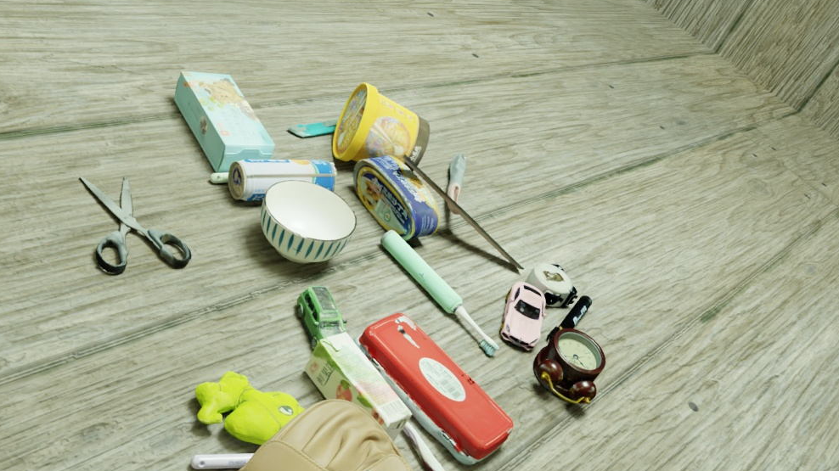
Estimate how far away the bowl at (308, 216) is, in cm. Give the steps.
Endpoints: (260, 221), (356, 221)
Real size ≈ 11.9 cm
Size in pixels = 356 − 260 = 96 px
Focal length ≈ 780 px
Depth = focal length × real size / size in pixels = 780 × 11.9 / 96 = 96.7 cm
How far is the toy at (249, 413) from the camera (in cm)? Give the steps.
Endpoints: (196, 387), (285, 425)
Real size ≈ 9.4 cm
Size in pixels = √((285 − 196)² + (425 − 387)²) = 97 px
Depth = focal length × real size / size in pixels = 780 × 9.4 / 97 = 75.6 cm
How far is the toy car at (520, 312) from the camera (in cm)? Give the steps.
Endpoints: (529, 283), (517, 347)
Real size ≈ 8.9 cm
Size in pixels = √((529 − 517)² + (347 − 283)²) = 65 px
Depth = focal length × real size / size in pixels = 780 × 8.9 / 65 = 106.8 cm
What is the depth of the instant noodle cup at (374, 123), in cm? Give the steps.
Endpoints: (332, 134), (429, 134)
Real size ≈ 14.6 cm
Size in pixels = 429 − 332 = 97 px
Depth = focal length × real size / size in pixels = 780 × 14.6 / 97 = 117.4 cm
